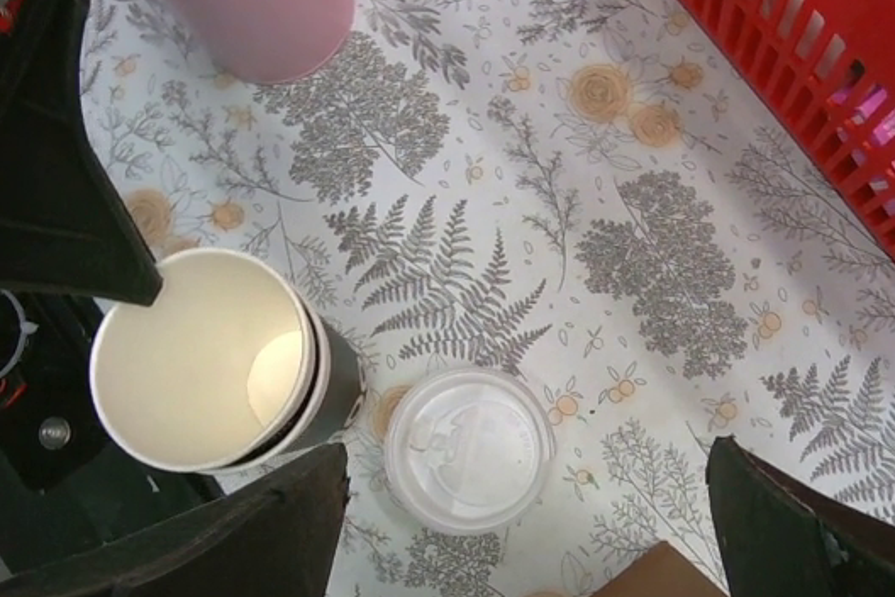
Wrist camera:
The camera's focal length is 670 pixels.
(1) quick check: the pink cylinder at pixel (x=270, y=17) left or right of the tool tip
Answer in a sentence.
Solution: The pink cylinder at pixel (x=270, y=17) is positioned to the gripper's left.
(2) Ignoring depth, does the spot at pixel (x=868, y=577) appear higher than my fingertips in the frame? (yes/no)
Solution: No.
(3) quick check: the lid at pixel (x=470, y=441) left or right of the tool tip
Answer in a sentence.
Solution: Aligning the TCP with the lid at pixel (x=470, y=441) requires a shift to the left.
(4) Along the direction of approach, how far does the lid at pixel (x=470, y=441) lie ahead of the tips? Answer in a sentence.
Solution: The gripper's remaining advance to be level with the lid at pixel (x=470, y=441) is 5.1 in.
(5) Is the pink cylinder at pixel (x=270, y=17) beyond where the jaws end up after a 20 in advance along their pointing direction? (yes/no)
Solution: no
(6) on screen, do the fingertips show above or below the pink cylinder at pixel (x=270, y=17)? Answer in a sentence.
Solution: In the image, the fingertips are below the pink cylinder at pixel (x=270, y=17).
